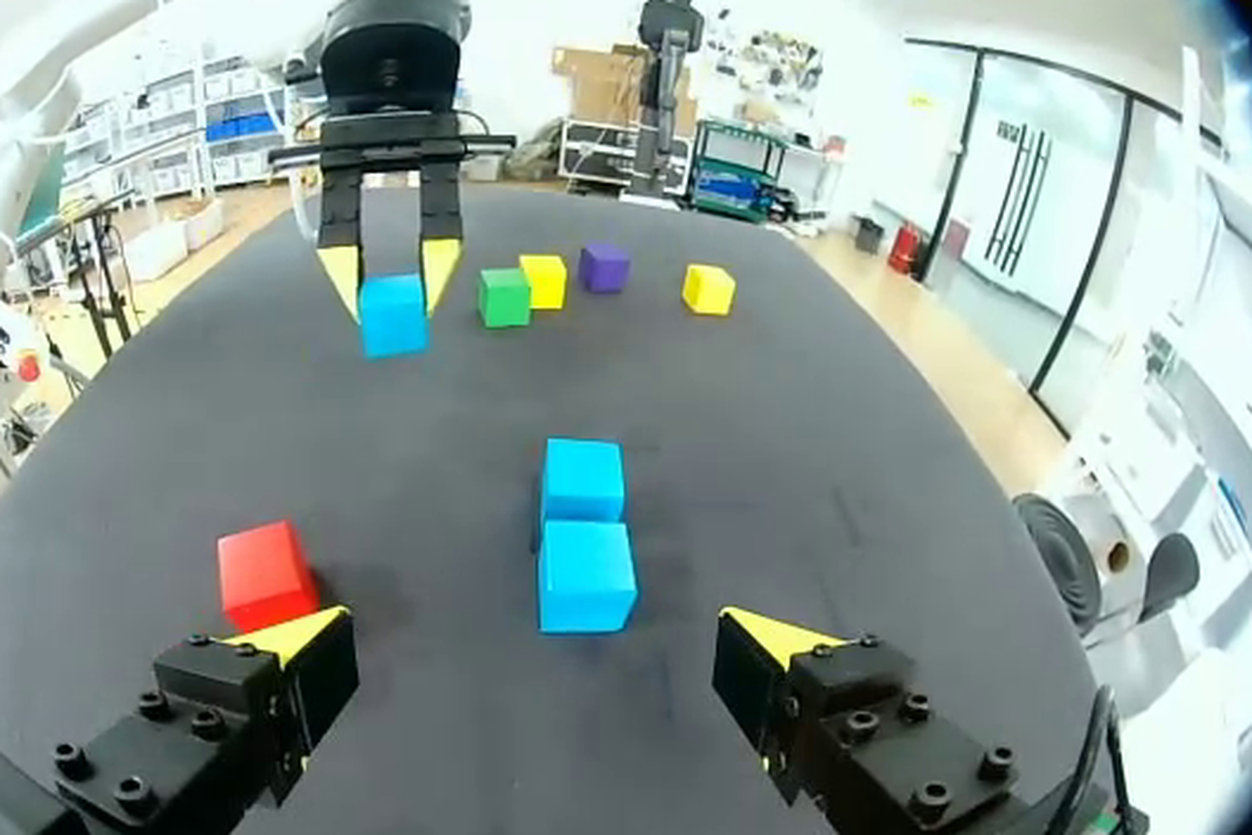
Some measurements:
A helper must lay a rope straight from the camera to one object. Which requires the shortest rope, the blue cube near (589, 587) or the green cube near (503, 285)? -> the blue cube
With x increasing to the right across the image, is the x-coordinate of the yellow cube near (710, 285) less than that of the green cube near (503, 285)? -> no
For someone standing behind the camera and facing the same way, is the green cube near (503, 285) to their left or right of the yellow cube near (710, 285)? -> left
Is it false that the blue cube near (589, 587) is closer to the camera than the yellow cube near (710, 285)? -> no
